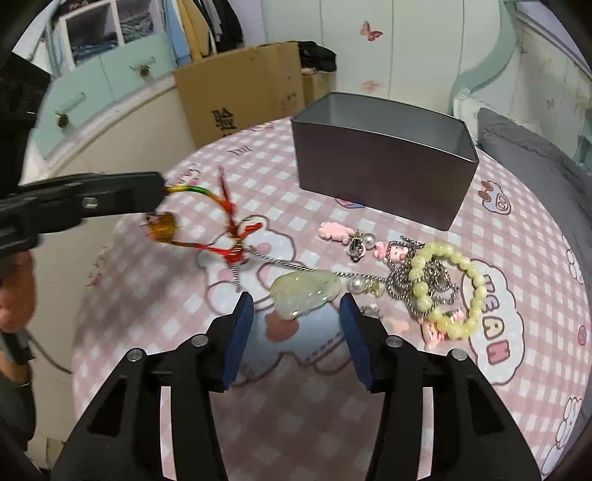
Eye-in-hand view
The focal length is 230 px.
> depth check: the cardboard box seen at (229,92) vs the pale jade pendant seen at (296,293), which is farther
the cardboard box
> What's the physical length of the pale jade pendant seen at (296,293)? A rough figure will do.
0.04 m
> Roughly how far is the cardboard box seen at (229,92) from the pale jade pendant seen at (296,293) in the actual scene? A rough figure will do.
0.82 m
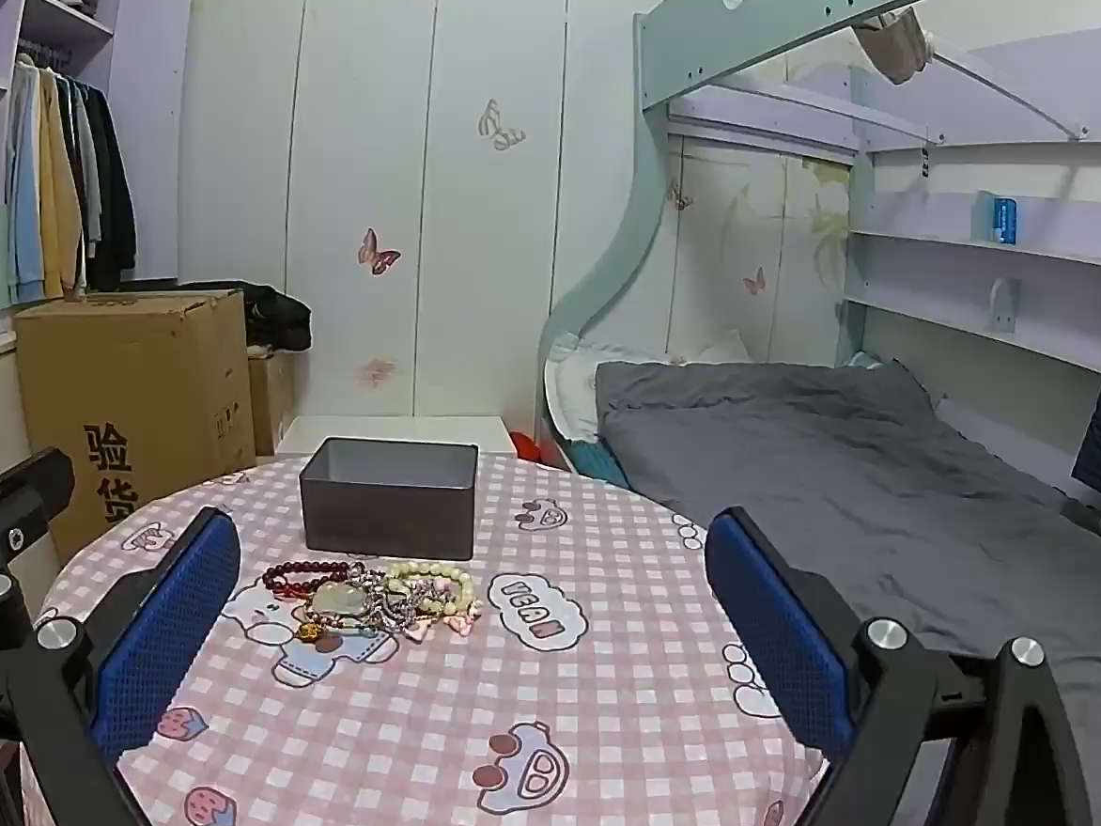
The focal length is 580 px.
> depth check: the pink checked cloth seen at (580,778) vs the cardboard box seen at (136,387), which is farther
the cardboard box
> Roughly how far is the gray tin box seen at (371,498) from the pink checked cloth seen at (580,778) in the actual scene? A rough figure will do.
0.27 m
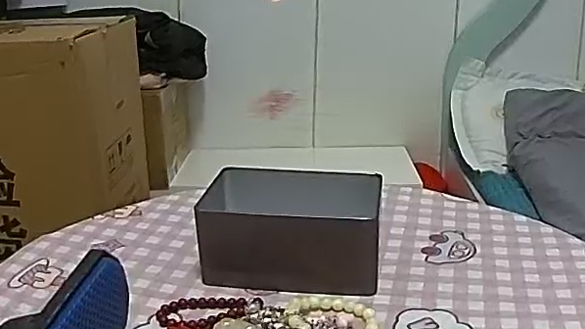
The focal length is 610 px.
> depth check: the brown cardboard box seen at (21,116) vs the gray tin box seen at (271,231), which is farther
the brown cardboard box
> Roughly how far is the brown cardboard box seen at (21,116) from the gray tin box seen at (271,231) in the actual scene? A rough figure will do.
0.75 m
